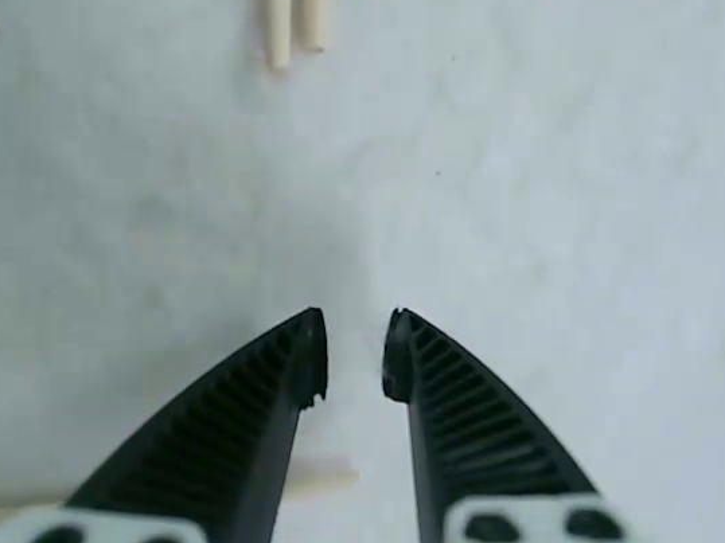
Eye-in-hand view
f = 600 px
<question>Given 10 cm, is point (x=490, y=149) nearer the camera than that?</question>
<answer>No</answer>
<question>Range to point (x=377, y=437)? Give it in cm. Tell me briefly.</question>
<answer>Relative to the camera, point (x=377, y=437) sits at a depth of 18.8 cm.</answer>
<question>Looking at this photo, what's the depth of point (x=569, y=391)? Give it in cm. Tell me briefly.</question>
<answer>The z-distance from the camera to point (x=569, y=391) is 20.1 cm.</answer>
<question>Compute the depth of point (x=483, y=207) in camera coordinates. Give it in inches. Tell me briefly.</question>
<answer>The z-distance from the camera to point (x=483, y=207) is 7.0 in.</answer>
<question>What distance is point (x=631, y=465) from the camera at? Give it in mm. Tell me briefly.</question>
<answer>The camera is separated from point (x=631, y=465) by 215 mm.</answer>
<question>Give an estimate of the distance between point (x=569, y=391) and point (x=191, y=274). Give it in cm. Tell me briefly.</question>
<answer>From point (x=569, y=391) to point (x=191, y=274) it is 12.7 cm.</answer>
